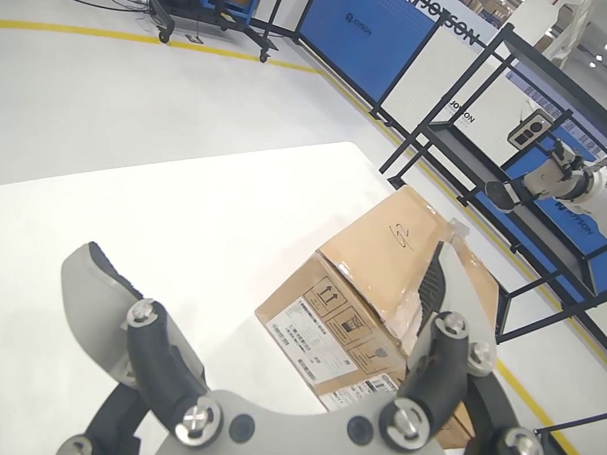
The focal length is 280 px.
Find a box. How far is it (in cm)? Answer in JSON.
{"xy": [345, 318], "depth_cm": 28.1}
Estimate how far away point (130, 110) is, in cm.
141.0
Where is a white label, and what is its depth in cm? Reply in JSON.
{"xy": [307, 342], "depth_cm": 33.1}
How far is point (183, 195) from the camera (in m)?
0.439
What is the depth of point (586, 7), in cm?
300.5
